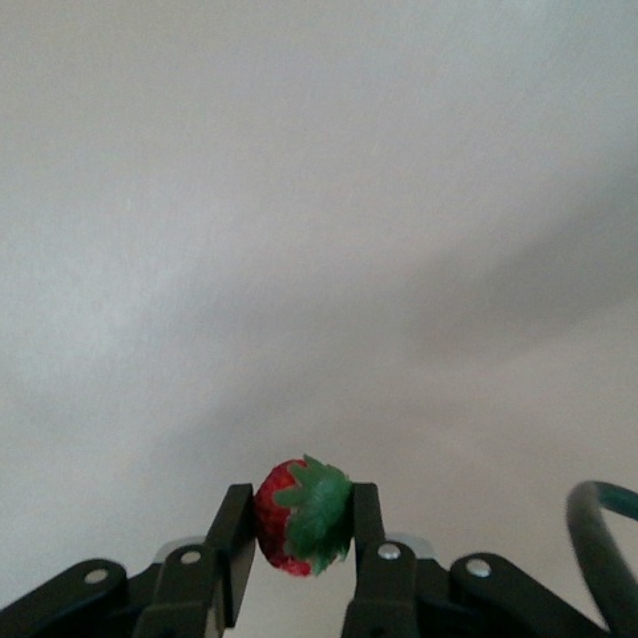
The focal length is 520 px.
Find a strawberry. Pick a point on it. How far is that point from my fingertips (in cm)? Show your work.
Where the fingertips would meet: pixel (303, 508), depth ~ 16.4 cm
Strawberry: pixel (302, 521), depth ~ 13.7 cm
Forward = object depth - fingertip depth = 13.7 - 16.4 = -2.7 cm
Right of the fingertips ~ 0.2 cm
Down from the fingertips ~ -0.6 cm
Straight-line distance = sqrt(forward**2 + right**2 + down**2) = sqrt((-2.7)**2 + 0.2**2 + (-0.6)**2) = 2.8 cm
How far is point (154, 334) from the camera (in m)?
0.27
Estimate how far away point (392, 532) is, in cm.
28.9
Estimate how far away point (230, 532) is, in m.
0.13
